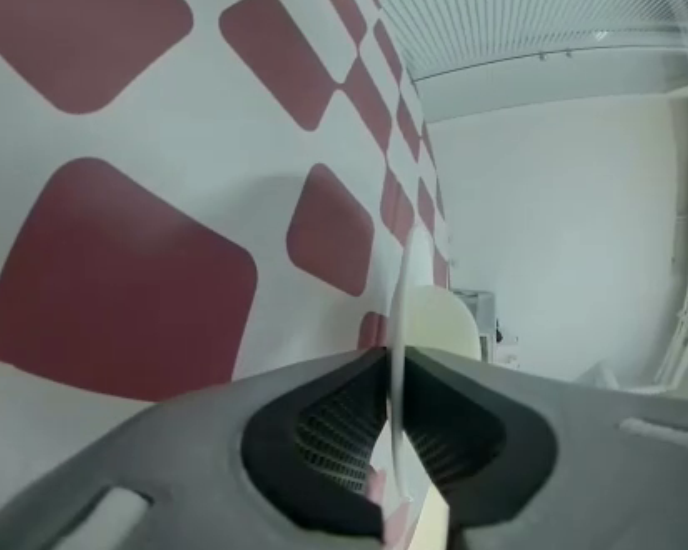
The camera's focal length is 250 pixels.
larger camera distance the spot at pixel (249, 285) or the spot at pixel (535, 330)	The spot at pixel (535, 330)
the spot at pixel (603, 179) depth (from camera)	128.9 centimetres
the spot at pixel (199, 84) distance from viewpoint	8.0 centimetres
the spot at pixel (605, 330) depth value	179.1 centimetres
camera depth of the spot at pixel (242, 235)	10.6 centimetres
